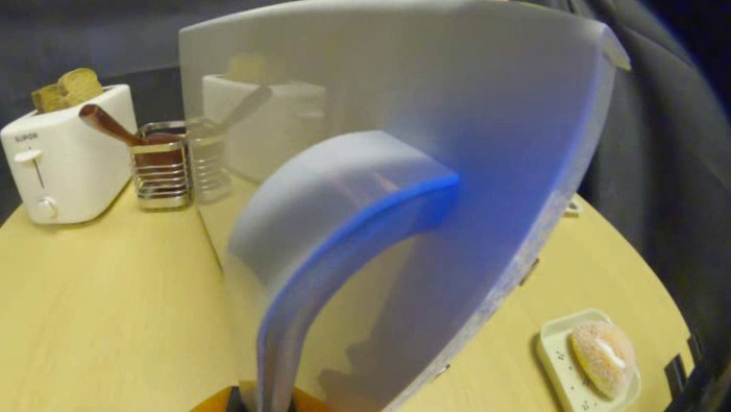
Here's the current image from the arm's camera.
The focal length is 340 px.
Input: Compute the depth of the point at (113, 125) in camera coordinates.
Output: approximately 0.270 m
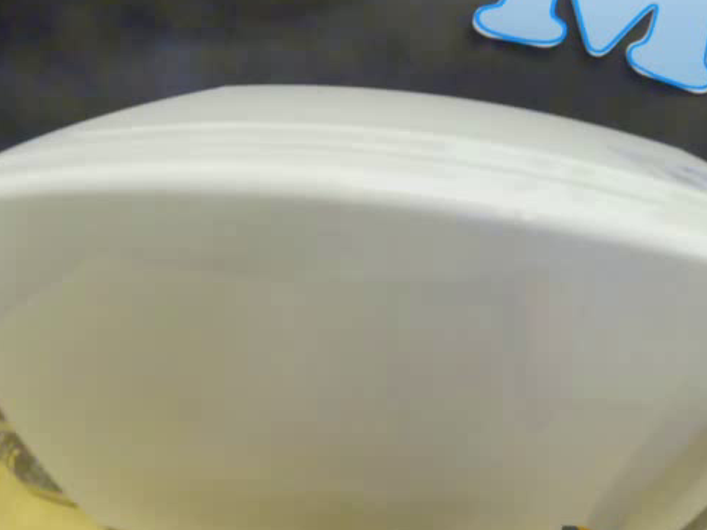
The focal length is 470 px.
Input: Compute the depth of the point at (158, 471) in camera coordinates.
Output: approximately 0.182 m
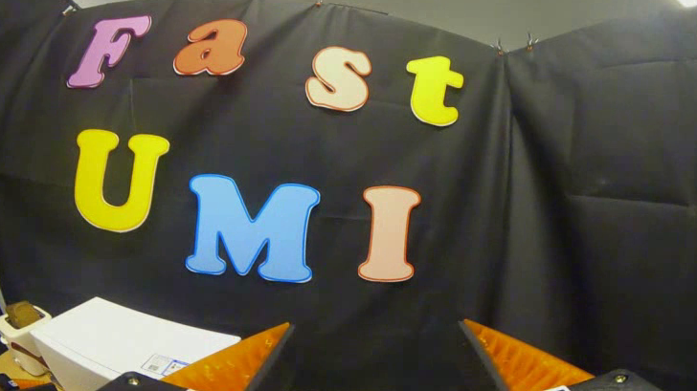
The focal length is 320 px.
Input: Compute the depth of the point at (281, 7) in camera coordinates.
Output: approximately 0.809 m
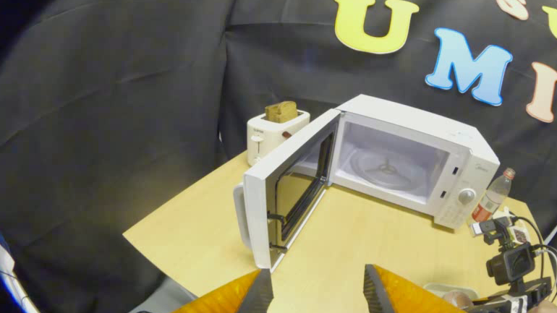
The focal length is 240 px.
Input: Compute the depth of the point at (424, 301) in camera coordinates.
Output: approximately 0.073 m
